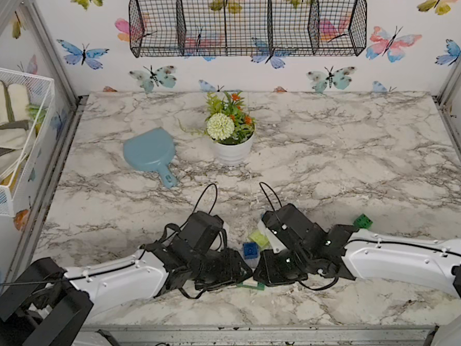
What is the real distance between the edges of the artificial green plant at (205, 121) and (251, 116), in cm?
13.6
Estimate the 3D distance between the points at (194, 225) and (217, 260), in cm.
12.0
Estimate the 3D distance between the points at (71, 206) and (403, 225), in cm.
83.9
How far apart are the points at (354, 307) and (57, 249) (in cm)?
69.5
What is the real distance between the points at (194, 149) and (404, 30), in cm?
67.6
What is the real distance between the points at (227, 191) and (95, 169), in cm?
37.4
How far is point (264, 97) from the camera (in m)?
1.247
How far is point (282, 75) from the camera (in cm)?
121.1
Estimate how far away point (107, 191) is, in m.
1.028
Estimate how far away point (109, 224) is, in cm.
96.7
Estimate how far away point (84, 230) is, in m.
0.958
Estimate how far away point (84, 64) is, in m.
1.167
